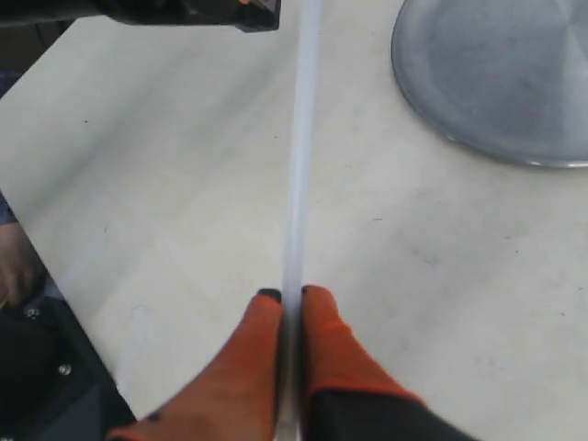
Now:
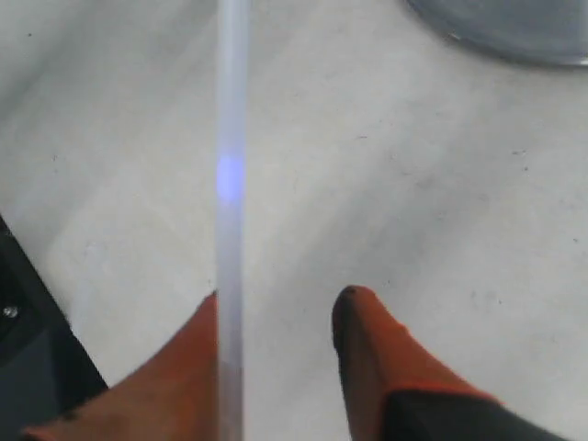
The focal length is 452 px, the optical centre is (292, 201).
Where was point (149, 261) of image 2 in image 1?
[189, 325]
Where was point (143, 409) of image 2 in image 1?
on the gripper
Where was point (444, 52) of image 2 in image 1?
[444, 151]
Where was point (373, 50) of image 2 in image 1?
[384, 146]
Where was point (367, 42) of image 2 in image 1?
[379, 140]
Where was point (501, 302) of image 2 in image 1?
[499, 367]
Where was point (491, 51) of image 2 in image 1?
[483, 152]
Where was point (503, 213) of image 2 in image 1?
[499, 289]
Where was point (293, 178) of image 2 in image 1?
[317, 253]
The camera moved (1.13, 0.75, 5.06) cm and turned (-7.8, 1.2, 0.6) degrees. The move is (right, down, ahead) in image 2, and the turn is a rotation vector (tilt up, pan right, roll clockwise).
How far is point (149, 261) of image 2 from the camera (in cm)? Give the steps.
Same point in image 1: (189, 325)
Lens distortion: small
With the camera's turn undone = (189, 325) rotated by (7.8, -1.2, -0.6) degrees = (183, 262)
Parallax in x = 183 − 149 = 34 px
Pixels from centre = 183 − 292 = -109 px
Depth = (focal length × move right − pixels from centre × move ahead) / parallax = (452 × 1.13 − (-109) × 5.06) / 34 = (510.76 − (-551.54)) / 34 = 1062.3 / 34 = 31.2 cm
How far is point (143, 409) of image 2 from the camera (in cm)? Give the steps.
Same point in image 1: it moves with the camera, so can't triangulate
Depth ≈ 6.5 cm
